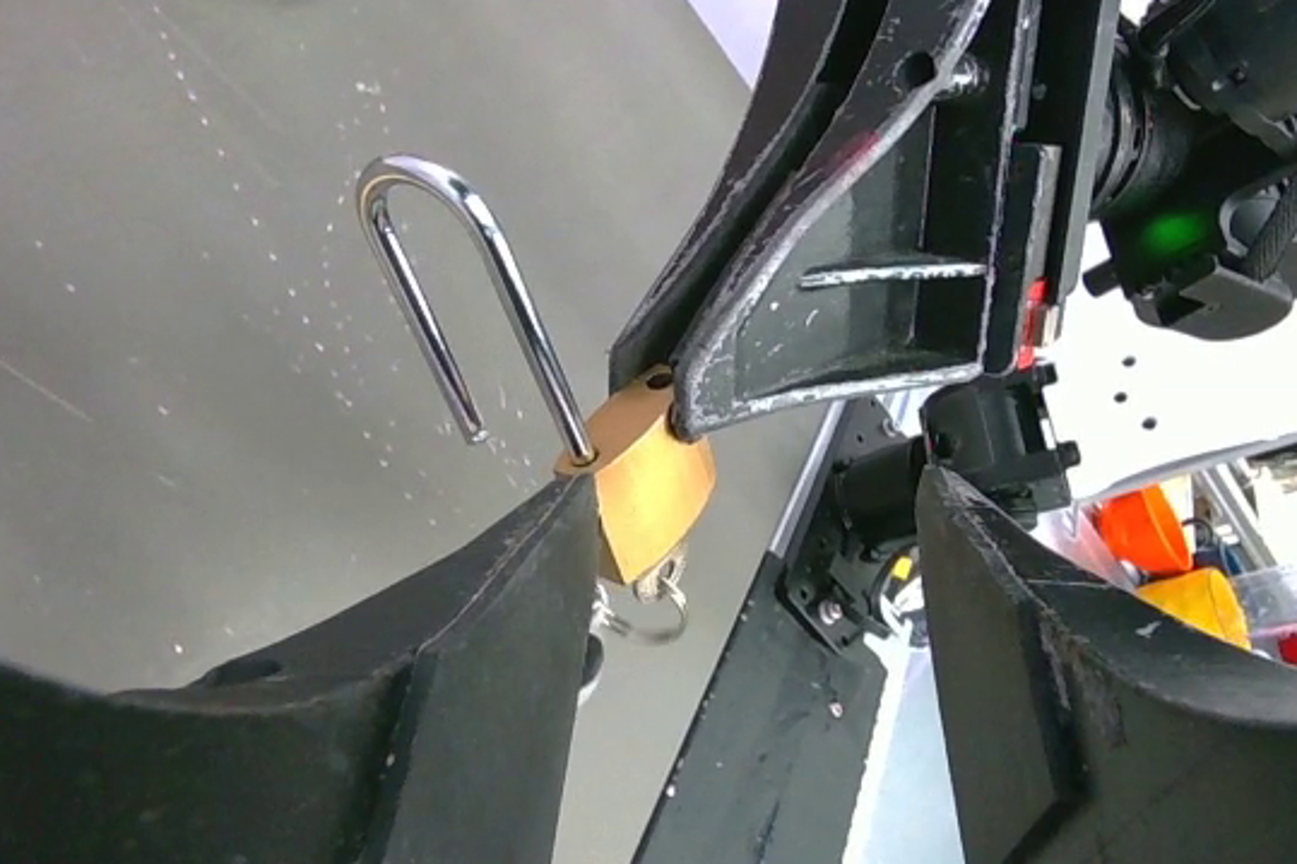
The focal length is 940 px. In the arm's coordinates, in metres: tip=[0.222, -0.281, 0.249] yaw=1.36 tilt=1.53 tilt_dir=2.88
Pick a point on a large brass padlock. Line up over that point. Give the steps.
Large brass padlock: pixel (653, 480)
Where the gripper would land: (649, 543)
Offset right in the image ≈ -0.005 m
Offset up in the image ≈ 0.008 m
Image right, in the arm's axes = (cos(yaw), sin(yaw)) = (cos(1.36), sin(1.36)) = (0.209, 0.978)
Image up, in the arm's axes = (-sin(yaw), cos(yaw)) = (-0.978, 0.209)
Move = offset right × image right + offset up × image up = -0.005 × (0.209, 0.978) + 0.008 × (-0.978, 0.209) = (-0.009, -0.003) m
Goal = tip + move = (0.222, -0.281) + (-0.009, -0.003) = (0.213, -0.284) m
Distance to move = √((-0.009)² + (-0.003)²) = 0.009 m
Lined up before moving (within 0.02 m)? 0.009 < 0.02, so yes
